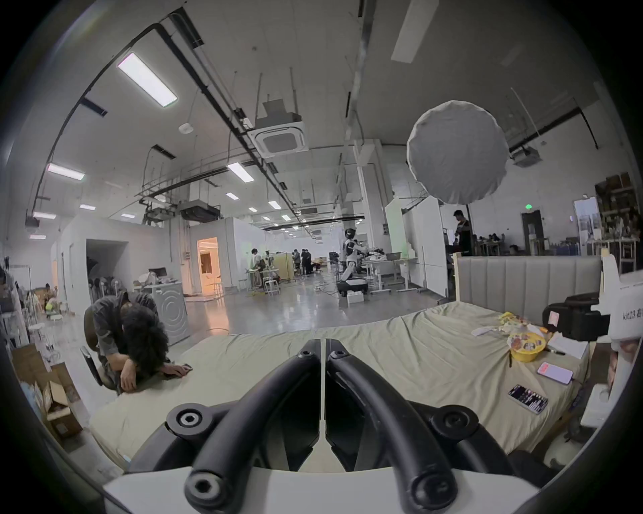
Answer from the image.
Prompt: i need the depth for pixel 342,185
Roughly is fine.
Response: It's about 781 cm away.

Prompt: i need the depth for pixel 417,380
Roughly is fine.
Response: It's about 54 cm away.

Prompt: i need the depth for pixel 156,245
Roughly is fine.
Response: It's about 563 cm away.

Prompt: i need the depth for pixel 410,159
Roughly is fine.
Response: It's about 120 cm away.

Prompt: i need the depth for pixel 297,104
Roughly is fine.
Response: It's about 410 cm away.

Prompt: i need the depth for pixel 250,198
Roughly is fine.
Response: It's about 766 cm away.

